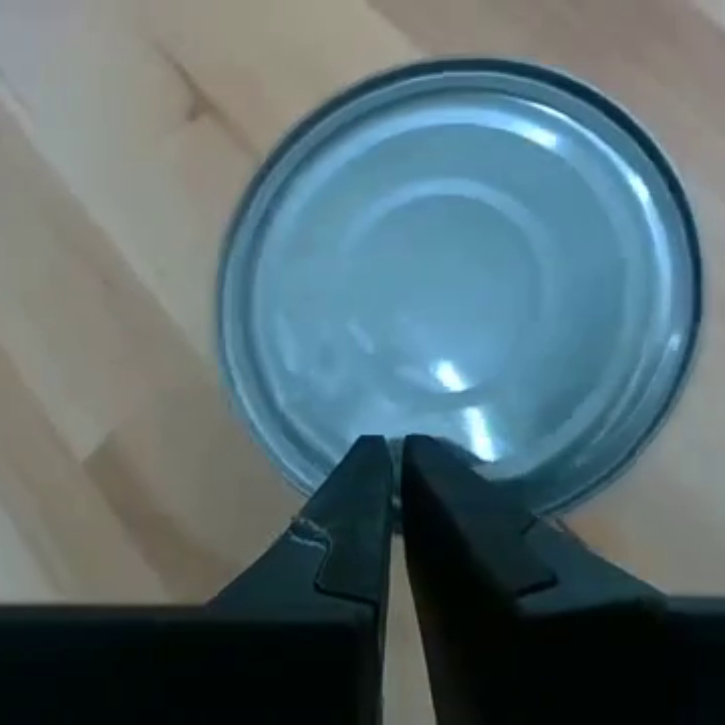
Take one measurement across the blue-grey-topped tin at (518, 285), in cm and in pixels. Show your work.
Real size ≈ 8.9 cm
Edge pixels: (222, 260), (700, 301)
Apparent size = √((700 - 222)² + (301 - 260)²) = 480 px
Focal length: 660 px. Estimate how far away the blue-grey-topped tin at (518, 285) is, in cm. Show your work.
Depth = focal length · real size / apparent size = 660 · 8.9 / 480 = 12.2 cm
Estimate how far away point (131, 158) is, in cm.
17.8
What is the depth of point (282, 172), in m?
0.125
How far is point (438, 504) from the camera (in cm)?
8.1
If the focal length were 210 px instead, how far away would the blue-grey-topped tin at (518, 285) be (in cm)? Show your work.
Depth = focal length · real size / apparent size = 210 · 8.9 / 480 = 3.9 cm
